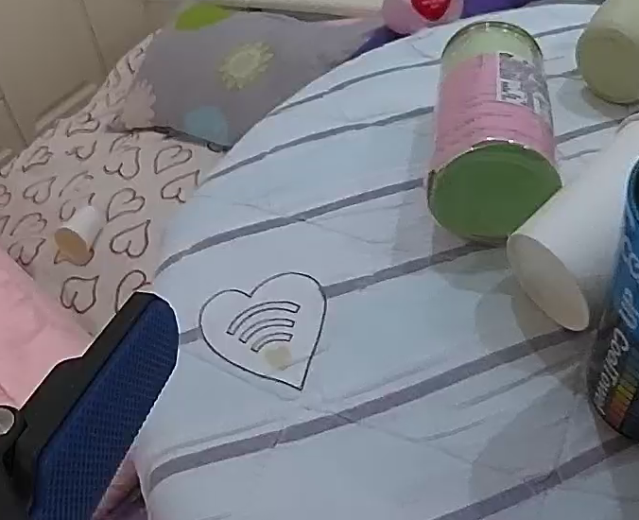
closest to cam between the spot at (132, 322) and the spot at (294, 340)? Use a full sentence.
Between the spot at (132, 322) and the spot at (294, 340), the one closer to the camera is the spot at (132, 322).
closest to cam between the spot at (30, 283) and the spot at (193, 437)? Use a full sentence.
Between the spot at (30, 283) and the spot at (193, 437), the one closer to the camera is the spot at (193, 437).
closest to cam between the spot at (104, 266) and the spot at (50, 182)? Use a full sentence.
Between the spot at (104, 266) and the spot at (50, 182), the one closer to the camera is the spot at (104, 266).
Between the spot at (201, 504) and the spot at (294, 340), how far is it? No need to be exact. Use a full sentence.
The estimated distance from the spot at (201, 504) to the spot at (294, 340) is 9 cm.
